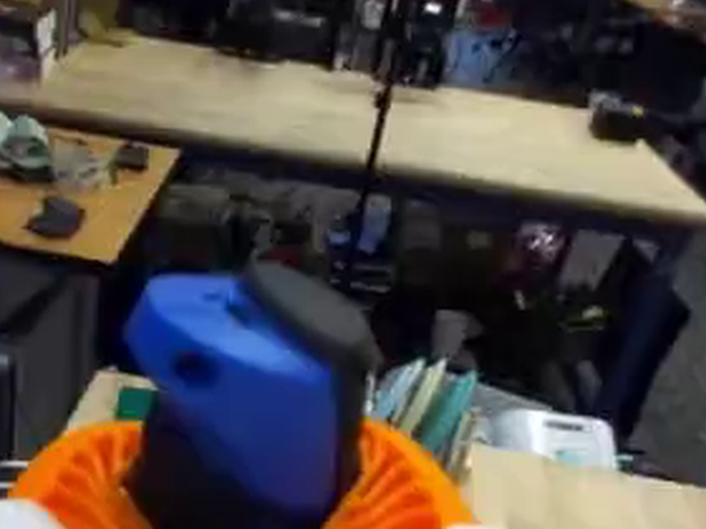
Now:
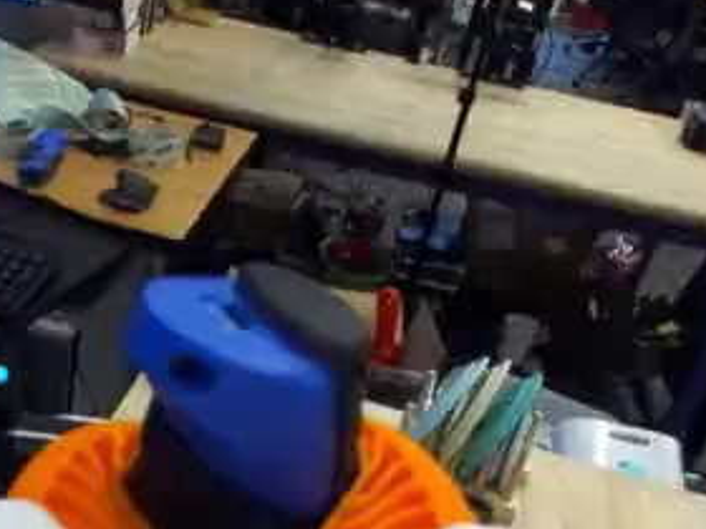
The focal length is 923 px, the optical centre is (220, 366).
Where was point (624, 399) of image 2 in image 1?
[556, 384]
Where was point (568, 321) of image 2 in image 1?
[497, 313]
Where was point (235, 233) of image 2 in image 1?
[166, 250]
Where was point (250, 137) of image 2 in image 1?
[174, 154]
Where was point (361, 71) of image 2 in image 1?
[279, 81]
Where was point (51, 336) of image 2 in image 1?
out of view
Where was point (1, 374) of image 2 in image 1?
out of view
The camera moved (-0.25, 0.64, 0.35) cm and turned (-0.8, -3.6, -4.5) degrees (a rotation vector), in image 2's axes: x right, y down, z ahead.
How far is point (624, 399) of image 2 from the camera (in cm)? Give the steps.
Match in image 1: (556, 384)
Lens distortion: small
Corrected for the turn = (556, 384) rotated by (0.8, 3.6, 4.5) degrees = (621, 401)
Parallax in x = 621 - 624 = -3 px, too small to triangulate
Depth by eye ≈ 226.8 cm
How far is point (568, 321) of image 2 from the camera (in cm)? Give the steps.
Match in image 1: (497, 313)
Lens distortion: small
Corrected for the turn = (497, 313) rotated by (0.8, 3.6, 4.5) degrees = (566, 323)
Parallax in x = 566 - 568 = -2 px, too small to triangulate
Depth by eye ≈ 230.9 cm
